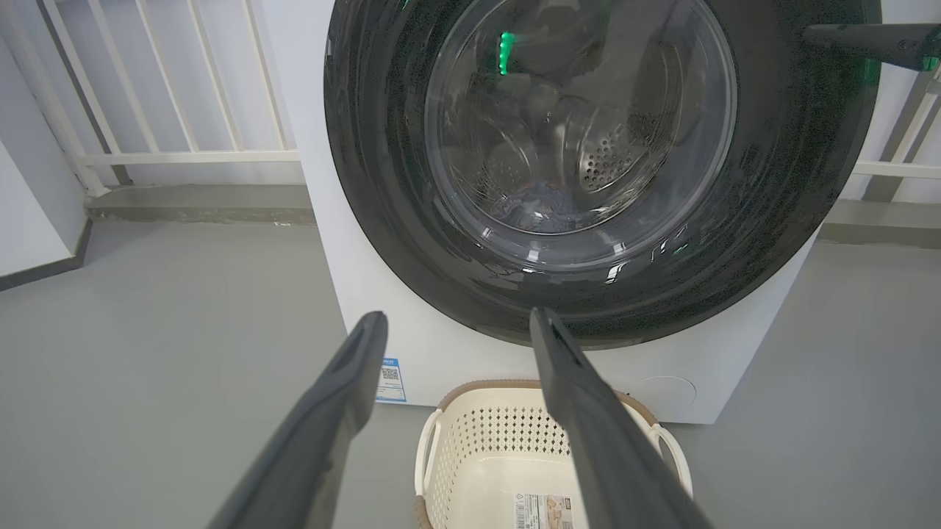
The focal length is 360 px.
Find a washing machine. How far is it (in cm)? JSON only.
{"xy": [579, 155], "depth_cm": 37.7}
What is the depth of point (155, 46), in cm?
96.3
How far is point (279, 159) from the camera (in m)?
1.11
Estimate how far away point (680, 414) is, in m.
0.53
